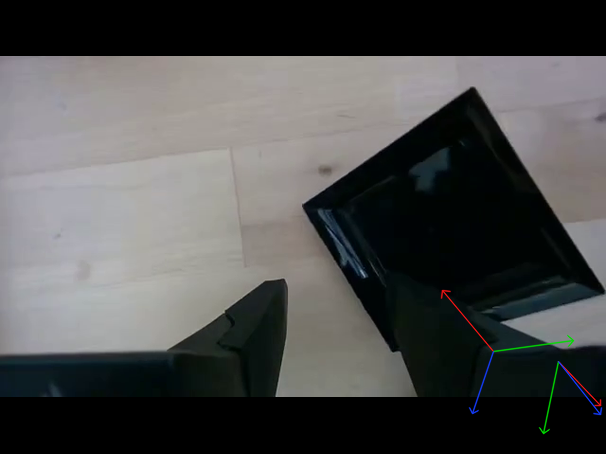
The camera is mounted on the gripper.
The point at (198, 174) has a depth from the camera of 4.7 in.
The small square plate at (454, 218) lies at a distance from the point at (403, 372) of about 2.5 in.
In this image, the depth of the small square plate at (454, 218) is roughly 4.6 in.
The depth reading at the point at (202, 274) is 4.7 in.
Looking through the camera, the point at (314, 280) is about 4.7 in away.
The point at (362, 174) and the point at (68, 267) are 4.7 in apart.
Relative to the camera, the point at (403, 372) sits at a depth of 4.7 in.
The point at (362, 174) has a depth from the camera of 4.7 in.
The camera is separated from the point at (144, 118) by 4.7 in.
